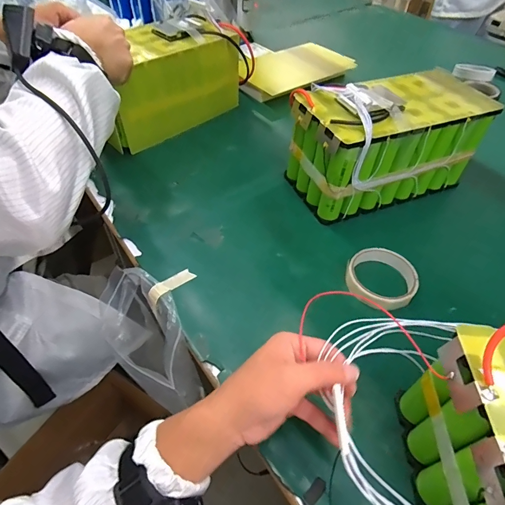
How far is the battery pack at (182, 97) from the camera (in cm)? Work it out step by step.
Opposite edges: (117, 88), (238, 88)
Physical size: about 23.4 cm
Size in pixels = 238 - 117 = 121 px
Focal length: about 360 px
Distance = focal length * physical size / size in pixels = 360 * 23.4 / 121 = 69.6 cm
